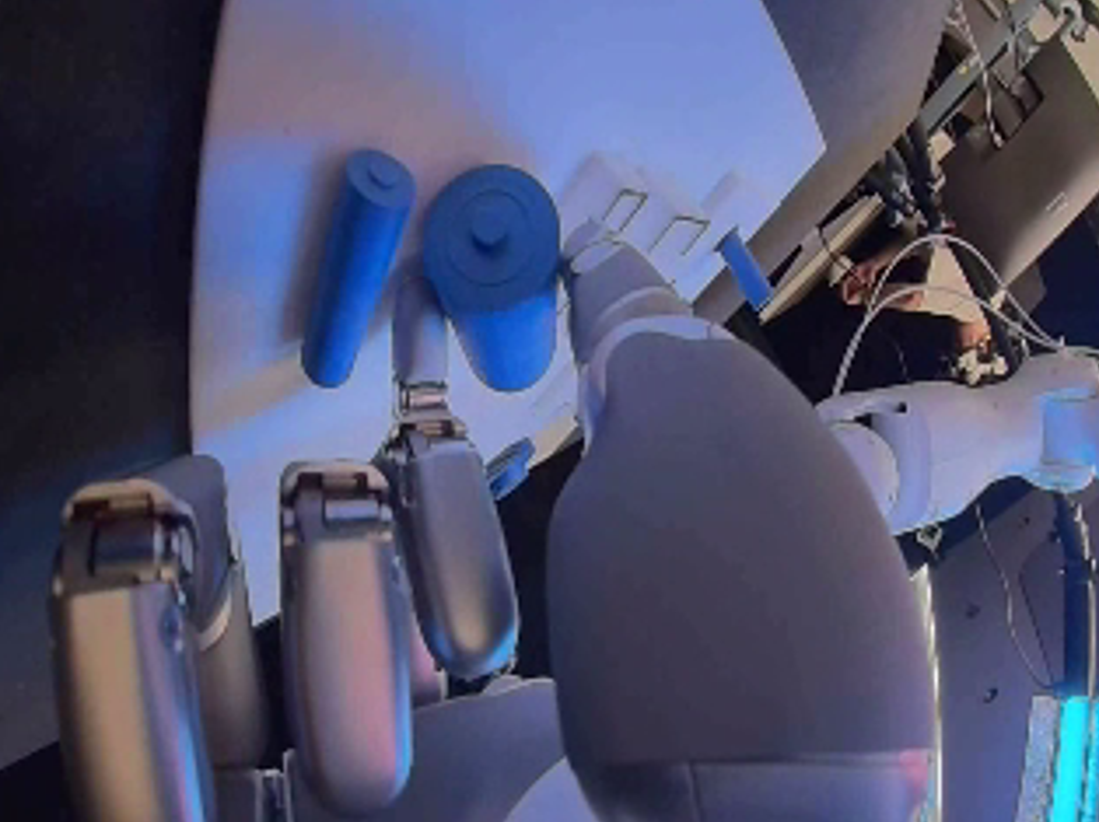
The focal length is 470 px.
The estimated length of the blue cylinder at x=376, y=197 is 1.9 in.
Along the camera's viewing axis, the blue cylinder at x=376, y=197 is 3.1 in out.
